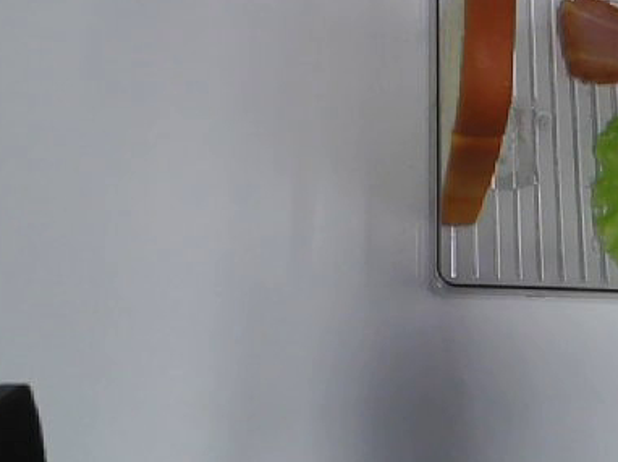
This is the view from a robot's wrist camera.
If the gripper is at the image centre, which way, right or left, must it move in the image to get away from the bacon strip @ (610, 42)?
left

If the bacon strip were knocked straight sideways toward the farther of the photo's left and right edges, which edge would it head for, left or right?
left

